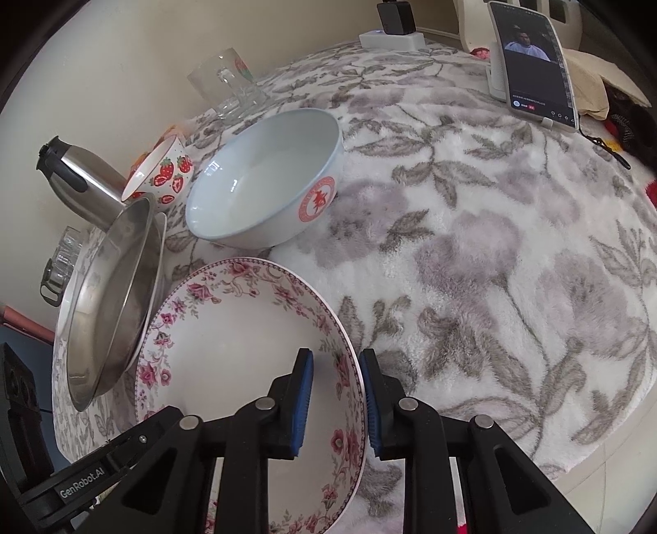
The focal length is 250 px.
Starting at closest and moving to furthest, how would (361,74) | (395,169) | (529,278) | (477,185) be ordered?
(529,278), (477,185), (395,169), (361,74)

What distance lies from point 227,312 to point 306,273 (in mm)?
60

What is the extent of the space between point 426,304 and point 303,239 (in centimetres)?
8.9

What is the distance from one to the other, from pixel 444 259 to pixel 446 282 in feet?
0.044

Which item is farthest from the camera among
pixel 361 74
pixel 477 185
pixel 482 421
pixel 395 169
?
pixel 361 74

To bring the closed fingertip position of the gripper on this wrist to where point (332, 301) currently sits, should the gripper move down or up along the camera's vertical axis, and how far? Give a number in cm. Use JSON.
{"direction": "up", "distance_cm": 3.0}

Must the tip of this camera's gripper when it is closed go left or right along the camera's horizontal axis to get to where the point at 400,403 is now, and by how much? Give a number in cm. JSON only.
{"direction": "right", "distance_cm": 2.1}

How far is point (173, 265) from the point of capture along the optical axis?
211 mm

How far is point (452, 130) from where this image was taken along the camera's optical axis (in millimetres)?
158

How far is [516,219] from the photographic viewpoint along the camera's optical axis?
119mm

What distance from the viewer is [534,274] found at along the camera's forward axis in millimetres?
107

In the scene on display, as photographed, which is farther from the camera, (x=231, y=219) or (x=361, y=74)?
(x=361, y=74)

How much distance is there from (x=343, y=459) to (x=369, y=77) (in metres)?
0.372

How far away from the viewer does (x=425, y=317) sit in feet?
0.399

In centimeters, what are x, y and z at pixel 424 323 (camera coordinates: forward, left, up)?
(12.1, -4.6, -1.7)

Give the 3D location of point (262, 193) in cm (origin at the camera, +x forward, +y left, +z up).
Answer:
(17.0, 5.1, 7.0)

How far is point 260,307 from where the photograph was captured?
0.493ft

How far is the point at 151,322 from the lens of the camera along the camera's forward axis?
0.526 ft

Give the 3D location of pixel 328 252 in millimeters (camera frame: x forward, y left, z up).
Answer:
(155, 3, 23)

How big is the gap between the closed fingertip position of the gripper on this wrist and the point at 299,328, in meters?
0.026

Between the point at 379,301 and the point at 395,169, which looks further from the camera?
the point at 395,169

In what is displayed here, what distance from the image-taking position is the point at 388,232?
145 mm

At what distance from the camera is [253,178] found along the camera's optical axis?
17.5 centimetres

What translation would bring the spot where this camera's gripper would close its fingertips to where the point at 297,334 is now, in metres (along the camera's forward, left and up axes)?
(0.006, 0.020, 0.012)

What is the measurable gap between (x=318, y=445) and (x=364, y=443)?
0.041 m

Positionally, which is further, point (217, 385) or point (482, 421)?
point (217, 385)

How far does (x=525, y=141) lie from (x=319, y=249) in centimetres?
19.2
